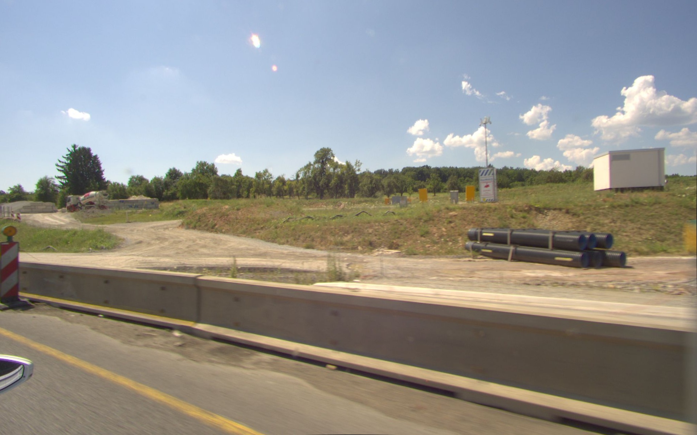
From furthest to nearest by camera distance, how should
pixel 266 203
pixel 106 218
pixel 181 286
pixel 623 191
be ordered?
pixel 106 218 > pixel 266 203 > pixel 623 191 > pixel 181 286

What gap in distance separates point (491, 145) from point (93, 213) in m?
56.5

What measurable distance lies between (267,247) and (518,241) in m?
14.9

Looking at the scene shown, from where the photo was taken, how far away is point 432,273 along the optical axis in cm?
1428

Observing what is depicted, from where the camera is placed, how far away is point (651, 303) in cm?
710

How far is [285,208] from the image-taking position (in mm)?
33230

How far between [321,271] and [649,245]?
17.9 m

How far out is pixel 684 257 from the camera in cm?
1802

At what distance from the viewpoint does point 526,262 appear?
1715cm

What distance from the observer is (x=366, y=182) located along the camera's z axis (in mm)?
79315

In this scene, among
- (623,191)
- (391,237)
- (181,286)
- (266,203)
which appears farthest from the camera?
(266,203)

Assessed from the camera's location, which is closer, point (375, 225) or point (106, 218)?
point (375, 225)

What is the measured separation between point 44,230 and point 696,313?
42.2m

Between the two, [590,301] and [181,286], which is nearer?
[181,286]

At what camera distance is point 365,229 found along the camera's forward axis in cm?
2466

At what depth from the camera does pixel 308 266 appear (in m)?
15.2

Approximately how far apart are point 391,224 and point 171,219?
3067 cm

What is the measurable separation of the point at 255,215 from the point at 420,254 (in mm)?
16901

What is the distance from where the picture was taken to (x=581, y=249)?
50.1ft

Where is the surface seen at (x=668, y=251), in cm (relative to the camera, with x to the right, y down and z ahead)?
(1704, 138, 1900)

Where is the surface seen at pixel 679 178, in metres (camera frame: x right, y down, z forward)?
(45.04, -5.96, 48.56)

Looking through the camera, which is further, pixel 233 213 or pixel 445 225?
pixel 233 213

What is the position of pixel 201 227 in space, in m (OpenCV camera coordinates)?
(-13.25, 0.26, 31.96)
